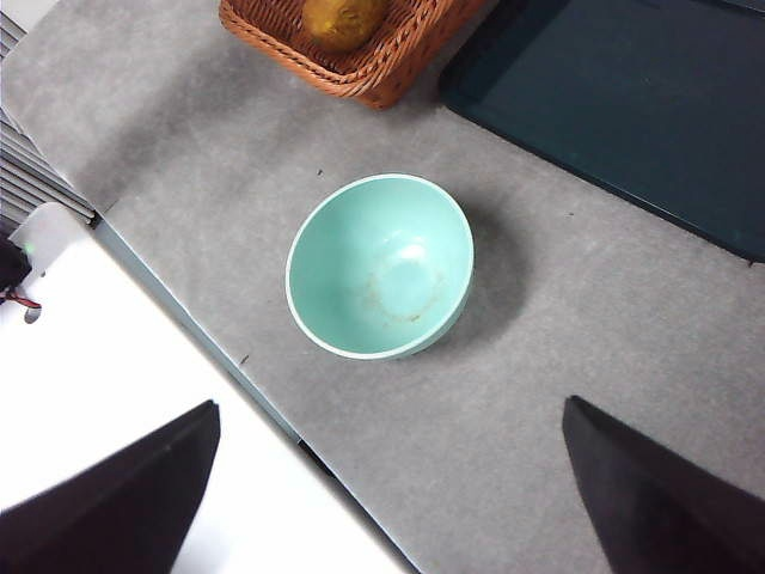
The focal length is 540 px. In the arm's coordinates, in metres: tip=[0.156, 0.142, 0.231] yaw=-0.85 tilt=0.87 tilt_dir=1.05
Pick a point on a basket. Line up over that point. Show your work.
Basket: pixel (373, 74)
Spot straight below the gripper: (524, 491)
Error right in the picture: about -0.066 m
Error up in the picture: about 0.264 m
Picture right, in the arm's axes = (cos(yaw), sin(yaw)) = (cos(-0.85), sin(-0.85)) = (0.660, -0.751)
Picture up, in the arm's axes = (-sin(yaw), cos(yaw)) = (0.751, 0.660)
Move = error right * picture right + error up * picture up = -0.066 * (0.660, -0.751) + 0.264 * (0.751, 0.660) = (0.155, 0.224) m
New position = tip + move = (0.156, 0.142) + (0.155, 0.224) = (0.311, 0.366) m
Distance to move = sqrt(0.155^2 + 0.224^2) = 0.272 m
Lined up to begin with (within 0.02 m)? 0.272 >= 0.02, so no
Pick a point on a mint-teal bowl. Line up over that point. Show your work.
Mint-teal bowl: pixel (380, 256)
Spot straight below the gripper: (524, 491)
Error right in the picture: about -0.082 m
Error up in the picture: about 0.155 m
Picture right, in the arm's axes = (cos(yaw), sin(yaw)) = (cos(-0.85), sin(-0.85)) = (0.660, -0.751)
Picture up, in the arm's axes = (-sin(yaw), cos(yaw)) = (0.751, 0.660)
Move = error right * picture right + error up * picture up = -0.082 * (0.660, -0.751) + 0.155 * (0.751, 0.660) = (0.062, 0.164) m
New position = tip + move = (0.156, 0.142) + (0.062, 0.164) = (0.218, 0.306) m
Distance to move = sqrt(0.062^2 + 0.164^2) = 0.175 m
Lined up to begin with (within 0.02 m)? 0.175 >= 0.02, so no
